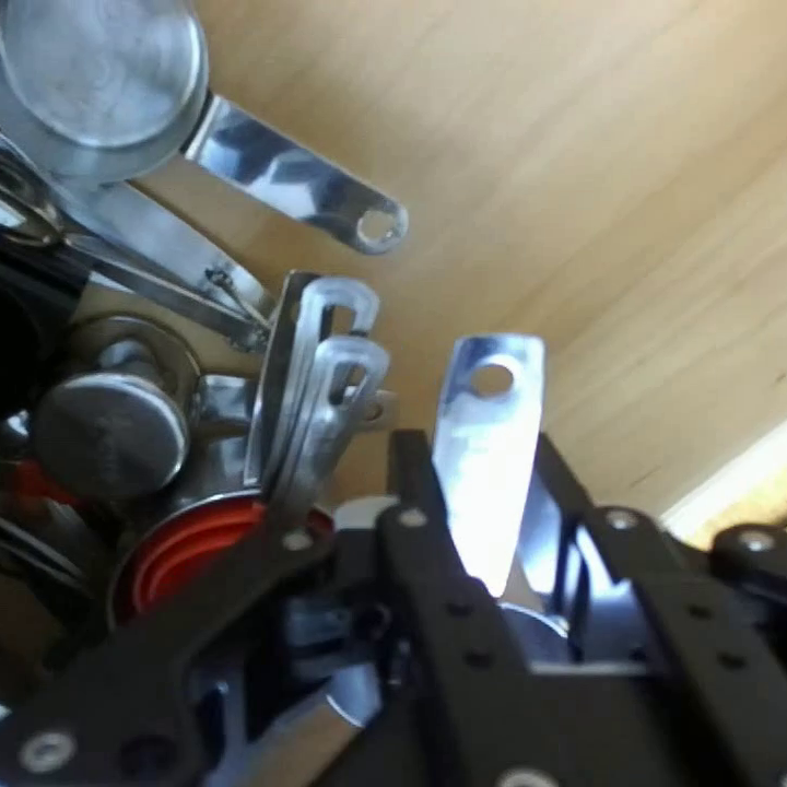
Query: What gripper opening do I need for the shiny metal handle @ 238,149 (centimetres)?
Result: 1.7
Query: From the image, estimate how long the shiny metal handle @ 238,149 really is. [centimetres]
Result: 6.2
